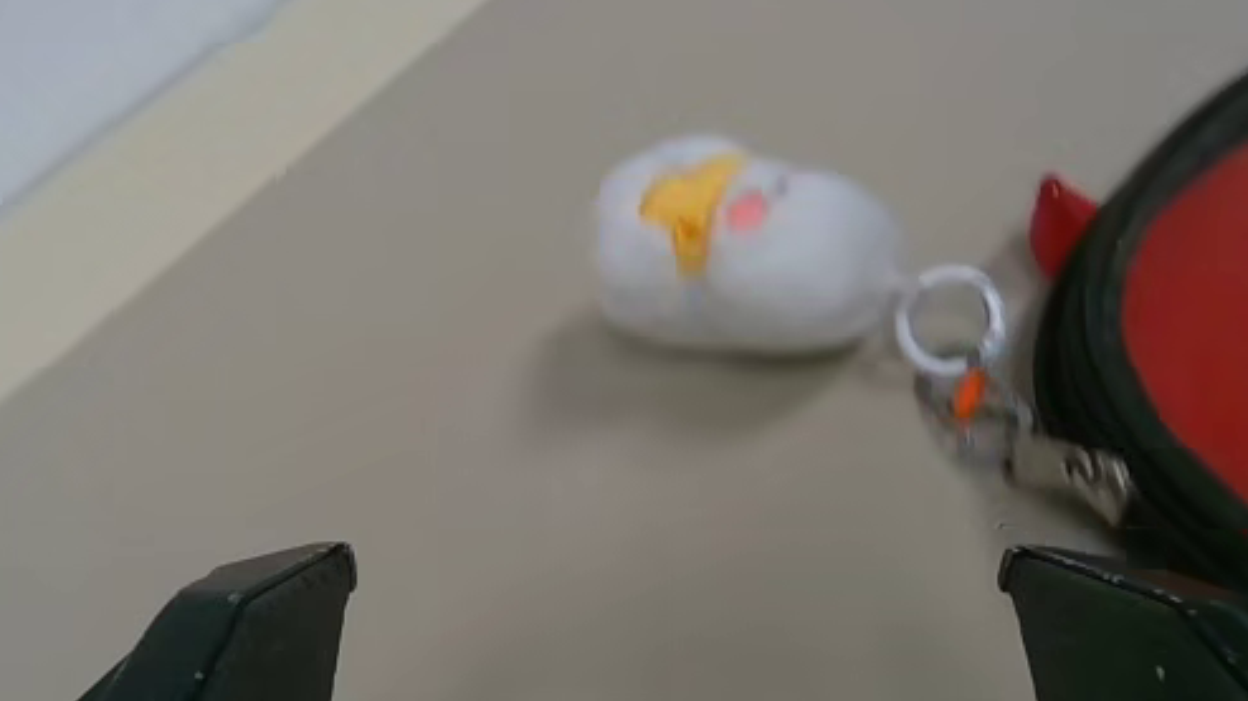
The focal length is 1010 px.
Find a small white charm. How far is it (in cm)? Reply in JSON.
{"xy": [750, 251], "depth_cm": 18.7}
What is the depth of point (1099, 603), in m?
0.086
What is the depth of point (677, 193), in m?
0.193
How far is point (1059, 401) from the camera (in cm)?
17.3
